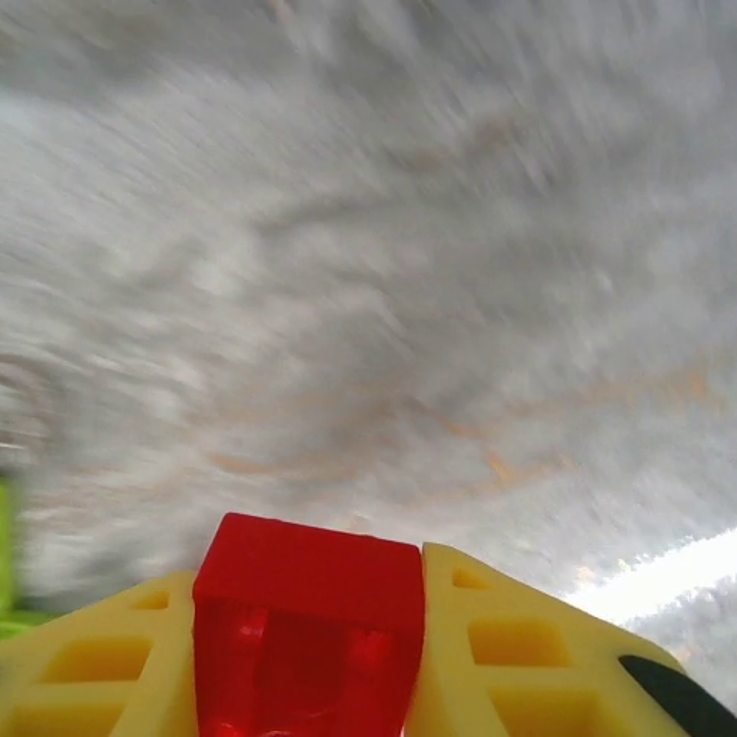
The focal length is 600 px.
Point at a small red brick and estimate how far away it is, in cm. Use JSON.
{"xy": [309, 622], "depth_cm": 7.2}
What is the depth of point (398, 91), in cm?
16.2
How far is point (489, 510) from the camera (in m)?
0.17
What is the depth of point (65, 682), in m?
0.06
